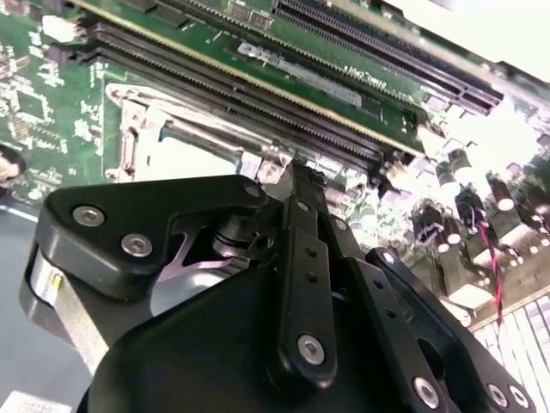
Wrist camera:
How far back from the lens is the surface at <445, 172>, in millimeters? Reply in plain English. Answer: It's 156 millimetres away.
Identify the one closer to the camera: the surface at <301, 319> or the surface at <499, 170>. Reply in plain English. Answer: Closer: the surface at <301, 319>
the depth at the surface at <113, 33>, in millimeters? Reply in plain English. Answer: The depth is 138 millimetres.
